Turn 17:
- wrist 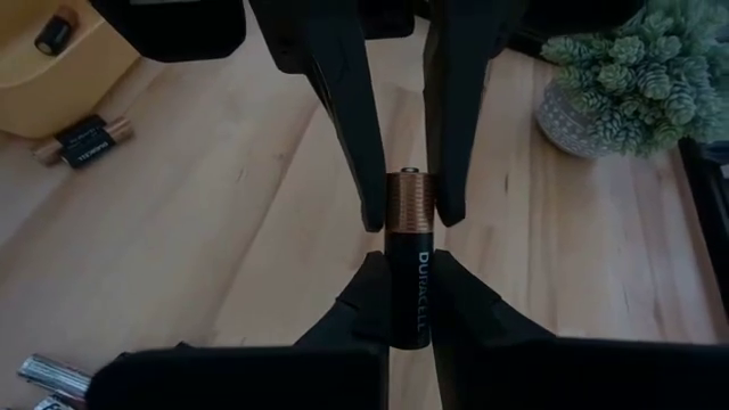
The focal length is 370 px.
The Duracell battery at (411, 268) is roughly 0.011 m across.
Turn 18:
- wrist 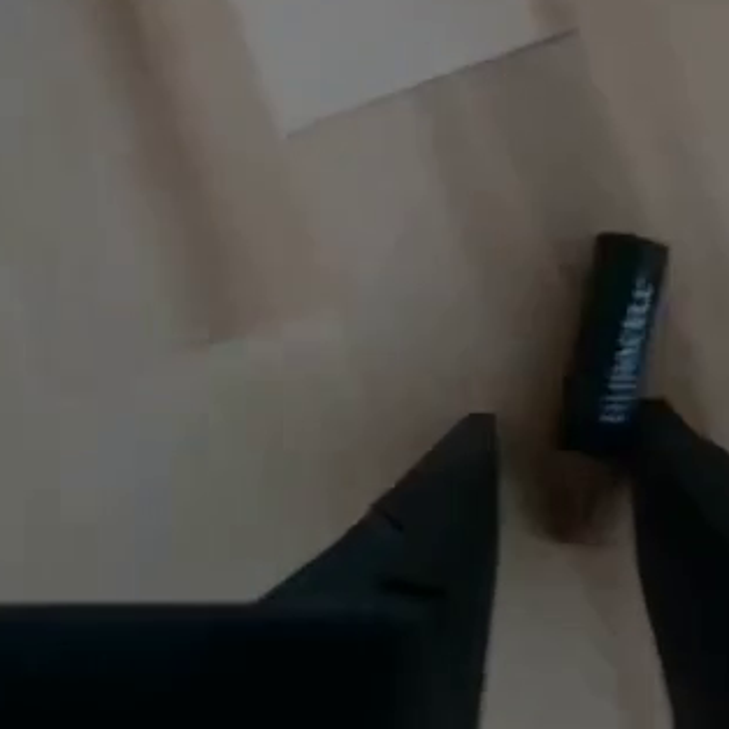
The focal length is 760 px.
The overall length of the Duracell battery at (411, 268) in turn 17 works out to 0.049 m.
